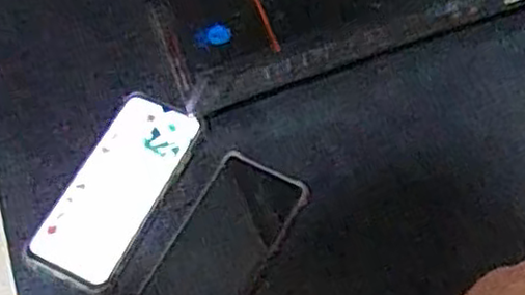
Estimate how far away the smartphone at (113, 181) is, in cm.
60.6
